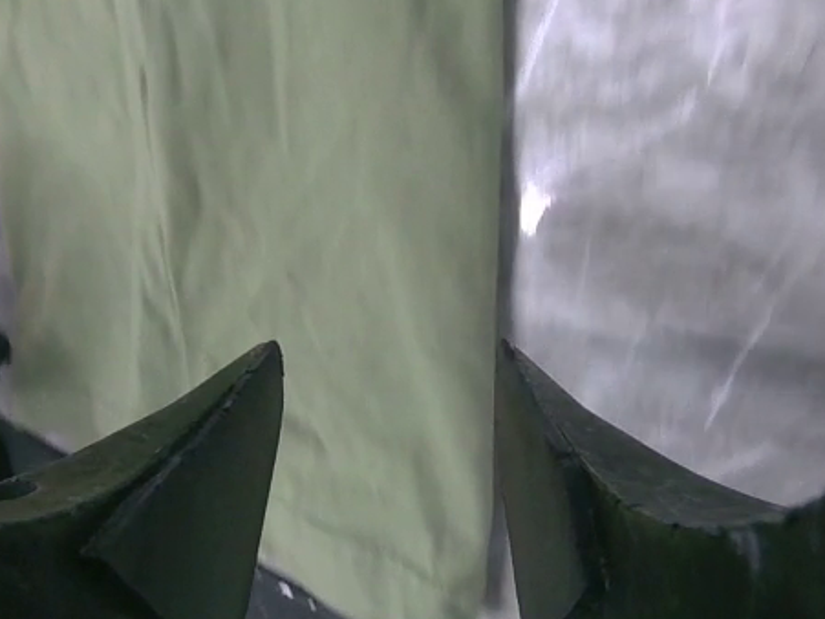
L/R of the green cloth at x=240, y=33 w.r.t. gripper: left
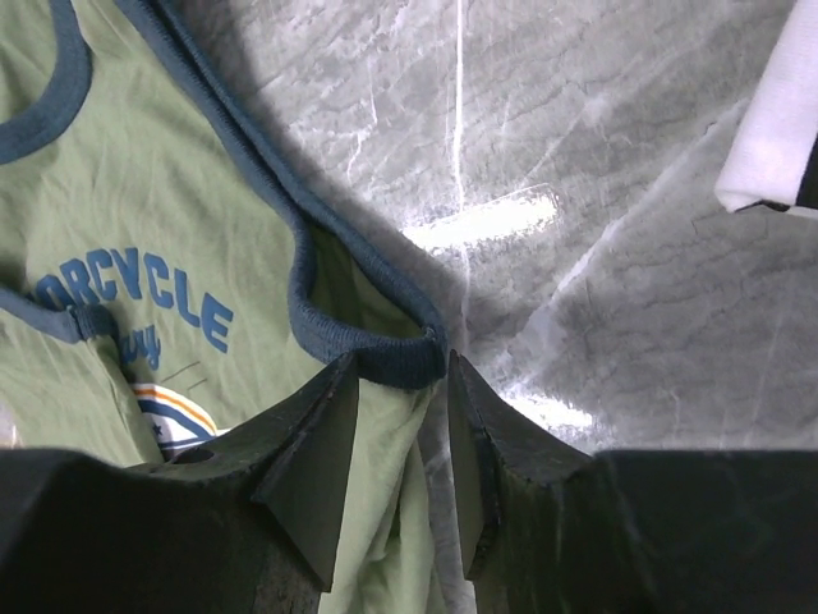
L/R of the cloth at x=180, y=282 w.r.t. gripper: left
